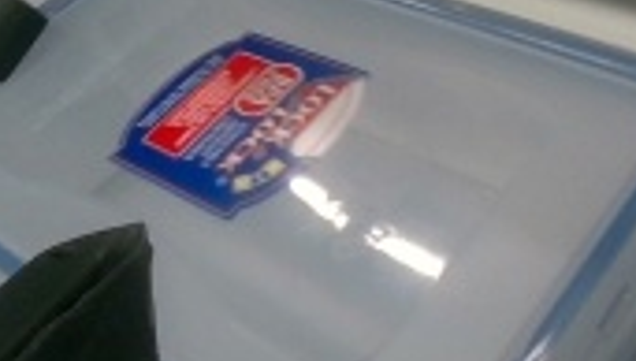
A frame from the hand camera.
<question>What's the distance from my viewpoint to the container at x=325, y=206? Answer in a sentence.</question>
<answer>The container at x=325, y=206 is at a depth of 17.2 centimeters.</answer>
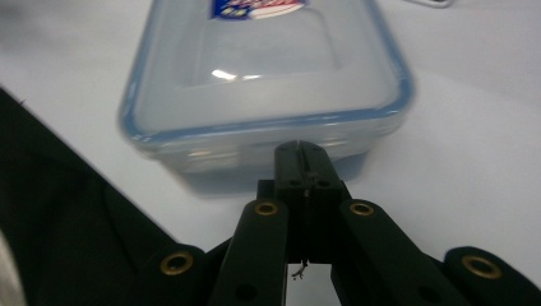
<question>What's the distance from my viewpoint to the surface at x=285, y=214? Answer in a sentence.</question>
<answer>The surface at x=285, y=214 is at a depth of 6.9 centimeters.</answer>
